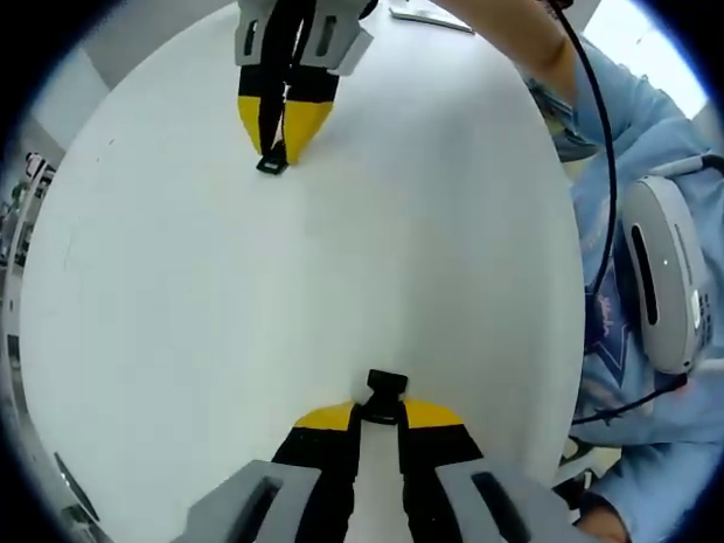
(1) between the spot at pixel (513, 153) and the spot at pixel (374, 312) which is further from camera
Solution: the spot at pixel (513, 153)
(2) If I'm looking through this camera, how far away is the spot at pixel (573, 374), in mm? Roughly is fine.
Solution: 121mm
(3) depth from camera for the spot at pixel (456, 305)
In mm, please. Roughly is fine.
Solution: 133mm
